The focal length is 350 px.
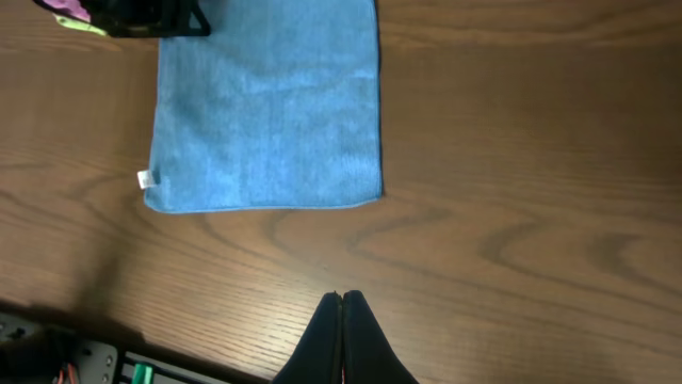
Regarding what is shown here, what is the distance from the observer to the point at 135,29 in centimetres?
37.8

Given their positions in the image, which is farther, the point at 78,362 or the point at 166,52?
the point at 166,52

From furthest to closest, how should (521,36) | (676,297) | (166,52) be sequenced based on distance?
1. (166,52)
2. (521,36)
3. (676,297)

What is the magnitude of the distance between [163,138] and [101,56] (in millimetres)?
189

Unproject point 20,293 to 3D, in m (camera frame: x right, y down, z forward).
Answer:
(-0.439, 0.144, 0.475)

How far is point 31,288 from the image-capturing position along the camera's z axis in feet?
1.55

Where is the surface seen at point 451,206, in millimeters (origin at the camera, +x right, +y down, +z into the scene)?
(114, 16, 346)

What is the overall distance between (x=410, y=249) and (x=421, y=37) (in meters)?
0.23

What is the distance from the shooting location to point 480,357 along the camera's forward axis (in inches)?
12.52

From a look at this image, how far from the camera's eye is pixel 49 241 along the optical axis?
477mm

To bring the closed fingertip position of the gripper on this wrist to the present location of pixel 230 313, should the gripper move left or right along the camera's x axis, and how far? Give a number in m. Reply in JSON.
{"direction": "left", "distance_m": 0.121}

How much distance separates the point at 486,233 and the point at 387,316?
0.417ft

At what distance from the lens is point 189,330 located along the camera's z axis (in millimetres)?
400

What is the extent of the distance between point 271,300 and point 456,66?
1.059ft

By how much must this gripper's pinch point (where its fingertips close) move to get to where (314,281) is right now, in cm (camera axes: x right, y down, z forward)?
(-2.4, 6.2, 27.5)

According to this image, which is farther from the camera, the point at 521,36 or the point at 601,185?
the point at 521,36

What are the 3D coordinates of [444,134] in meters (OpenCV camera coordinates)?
(0.112, -0.058, 0.360)

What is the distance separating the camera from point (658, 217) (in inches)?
11.82

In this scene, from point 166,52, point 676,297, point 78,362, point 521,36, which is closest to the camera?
point 676,297

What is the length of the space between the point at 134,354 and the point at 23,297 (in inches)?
8.69

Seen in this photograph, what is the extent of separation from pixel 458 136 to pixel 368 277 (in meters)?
0.17

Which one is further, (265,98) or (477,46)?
(265,98)

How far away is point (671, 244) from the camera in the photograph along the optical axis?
11.59 inches

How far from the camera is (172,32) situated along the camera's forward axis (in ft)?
1.27

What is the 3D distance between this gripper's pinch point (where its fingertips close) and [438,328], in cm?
27.4

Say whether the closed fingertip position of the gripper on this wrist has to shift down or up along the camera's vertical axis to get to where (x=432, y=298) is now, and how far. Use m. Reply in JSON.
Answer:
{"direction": "down", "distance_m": 0.070}

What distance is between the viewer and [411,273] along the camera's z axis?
34.6 cm
